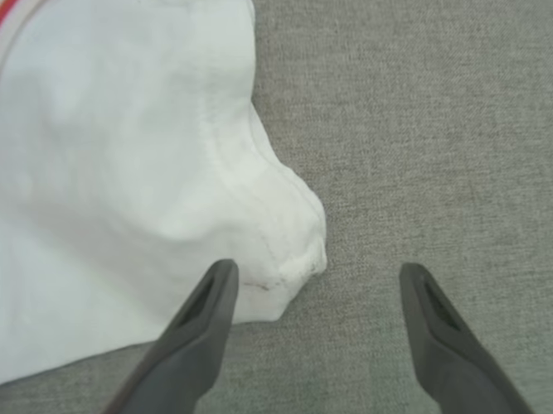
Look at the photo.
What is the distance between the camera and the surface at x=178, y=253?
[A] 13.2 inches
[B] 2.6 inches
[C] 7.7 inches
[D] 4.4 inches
[D]
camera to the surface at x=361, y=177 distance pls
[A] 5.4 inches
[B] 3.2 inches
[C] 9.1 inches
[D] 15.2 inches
[A]
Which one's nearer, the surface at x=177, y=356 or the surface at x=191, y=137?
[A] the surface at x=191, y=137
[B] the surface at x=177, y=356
[B]
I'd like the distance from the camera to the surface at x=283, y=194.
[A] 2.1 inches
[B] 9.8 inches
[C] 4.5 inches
[C]
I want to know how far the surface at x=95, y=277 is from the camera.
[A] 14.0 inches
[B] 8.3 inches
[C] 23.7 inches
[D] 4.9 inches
[D]
